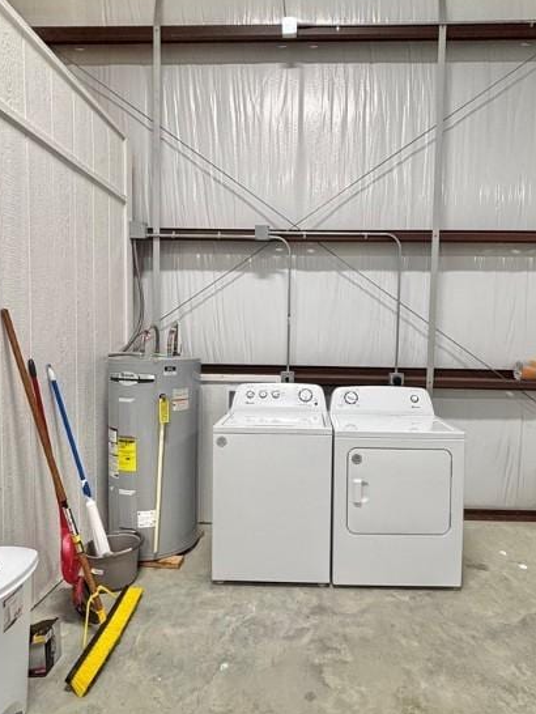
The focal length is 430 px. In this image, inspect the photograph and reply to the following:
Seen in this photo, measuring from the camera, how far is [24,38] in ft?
6.00

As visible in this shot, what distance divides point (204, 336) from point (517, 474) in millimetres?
2317

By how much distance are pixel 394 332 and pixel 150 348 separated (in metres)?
1.58

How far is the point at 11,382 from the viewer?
5.80ft

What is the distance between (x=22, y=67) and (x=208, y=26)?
134cm

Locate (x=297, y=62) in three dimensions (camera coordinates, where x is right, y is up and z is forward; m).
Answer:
(0.20, 1.90, 2.78)

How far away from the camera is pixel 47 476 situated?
203 centimetres

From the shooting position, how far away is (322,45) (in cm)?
273

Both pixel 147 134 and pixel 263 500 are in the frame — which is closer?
pixel 263 500

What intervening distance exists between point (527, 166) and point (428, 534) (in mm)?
2393

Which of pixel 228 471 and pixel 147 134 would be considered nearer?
pixel 228 471

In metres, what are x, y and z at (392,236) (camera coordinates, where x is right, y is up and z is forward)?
(0.80, 0.77, 2.68)

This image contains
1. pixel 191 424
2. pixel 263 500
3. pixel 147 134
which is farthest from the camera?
pixel 147 134

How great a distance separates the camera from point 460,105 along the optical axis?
2.72 metres

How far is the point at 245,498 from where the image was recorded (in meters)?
2.04

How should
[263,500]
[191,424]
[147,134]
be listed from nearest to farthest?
[263,500] → [191,424] → [147,134]

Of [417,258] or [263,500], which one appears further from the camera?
[417,258]

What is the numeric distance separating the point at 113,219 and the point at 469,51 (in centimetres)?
250

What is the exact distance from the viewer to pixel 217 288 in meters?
2.93

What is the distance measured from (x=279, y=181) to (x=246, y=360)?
3.97ft

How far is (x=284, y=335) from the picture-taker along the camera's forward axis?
2.90 meters

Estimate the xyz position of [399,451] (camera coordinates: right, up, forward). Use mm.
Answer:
(627, -449, 1979)

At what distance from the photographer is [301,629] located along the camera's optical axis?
5.82ft
